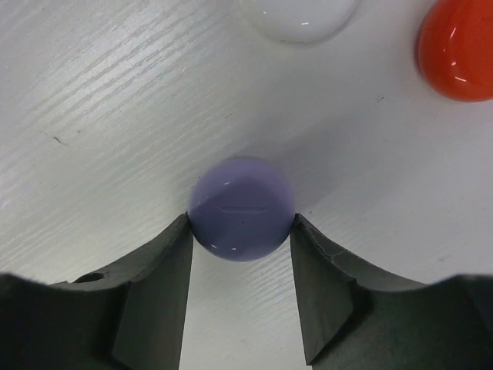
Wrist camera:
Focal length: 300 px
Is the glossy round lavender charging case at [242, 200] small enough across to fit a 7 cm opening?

Yes

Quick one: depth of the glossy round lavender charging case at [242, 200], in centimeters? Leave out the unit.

13.0

